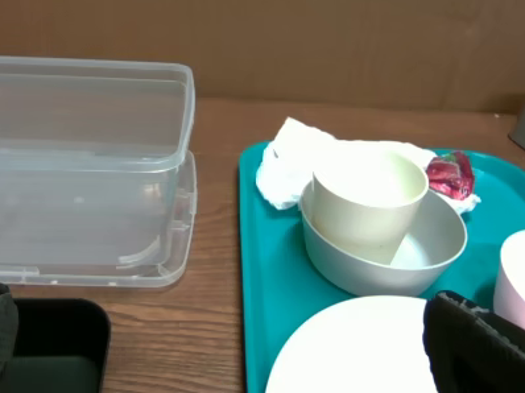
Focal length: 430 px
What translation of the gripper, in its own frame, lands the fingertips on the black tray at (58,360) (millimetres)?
Measured from the fingertips in the gripper frame, the black tray lies 96 millimeters left, 145 millimeters down and 101 millimeters forward.

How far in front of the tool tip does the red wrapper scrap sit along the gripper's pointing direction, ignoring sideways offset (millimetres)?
Depth-wise, along the approach, the red wrapper scrap lies in front of the fingers by 286 millimeters.

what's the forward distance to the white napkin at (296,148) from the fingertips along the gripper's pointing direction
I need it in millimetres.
The approach-axis offset between the TCP and the white napkin is 330 millimeters.

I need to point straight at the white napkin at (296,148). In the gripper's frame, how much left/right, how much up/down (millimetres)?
The in-plane displacement from the gripper axis to the white napkin at (296,148) amounts to 75 millimeters right and 115 millimeters down.

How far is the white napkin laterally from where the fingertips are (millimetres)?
For the fingers to line up with the white napkin, the hand should shift 75 millimeters right.

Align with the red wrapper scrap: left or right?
To line up with the red wrapper scrap, the gripper must shift right.

